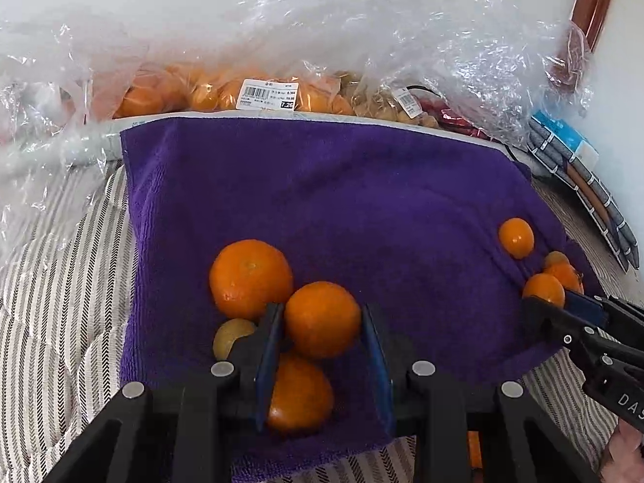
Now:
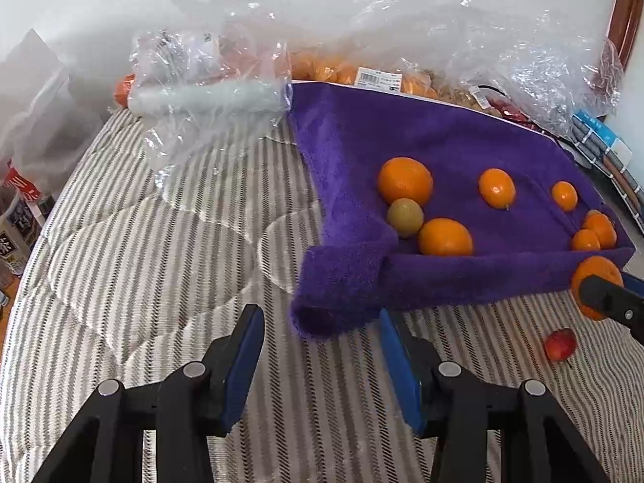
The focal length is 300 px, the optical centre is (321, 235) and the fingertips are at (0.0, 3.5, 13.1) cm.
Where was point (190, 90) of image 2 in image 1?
[16, 162]
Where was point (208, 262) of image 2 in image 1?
[35, 394]
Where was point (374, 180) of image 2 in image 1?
[206, 279]
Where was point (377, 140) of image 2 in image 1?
[236, 194]
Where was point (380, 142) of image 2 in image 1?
[240, 197]
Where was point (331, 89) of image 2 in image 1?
[179, 126]
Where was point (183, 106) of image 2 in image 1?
[5, 189]
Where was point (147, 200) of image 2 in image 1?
out of view
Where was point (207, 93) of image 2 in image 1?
[33, 160]
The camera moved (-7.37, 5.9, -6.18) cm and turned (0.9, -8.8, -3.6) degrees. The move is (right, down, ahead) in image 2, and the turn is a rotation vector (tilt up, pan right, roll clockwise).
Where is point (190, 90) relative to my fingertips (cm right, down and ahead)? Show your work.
Match in image 1: (16, 162)
Lens distortion: too large to triangulate
Estimated depth ≈ 20.5 cm
Right of the camera ≈ -10.6 cm
Down from the camera ≈ -11.7 cm
From the fingertips = (right, down, depth) - fingertips = (-10.6, -11.7, 20.5) - (0.0, 3.5, 13.1) = (-10.6, -15.2, 7.4) cm
Would the fingertips close on that exact spot? no
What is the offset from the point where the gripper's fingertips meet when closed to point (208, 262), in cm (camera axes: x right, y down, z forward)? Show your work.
Match in image 1: (35, 394)
Lens distortion: too large to triangulate
Estimated depth ≈ 16.5 cm
Right of the camera ≈ -6.6 cm
Down from the camera ≈ 1.6 cm
From the fingertips = (right, down, depth) - fingertips = (-6.6, 1.6, 16.5) - (0.0, 3.5, 13.1) = (-6.6, -1.9, 3.4) cm
Would the fingertips close on that exact spot? no
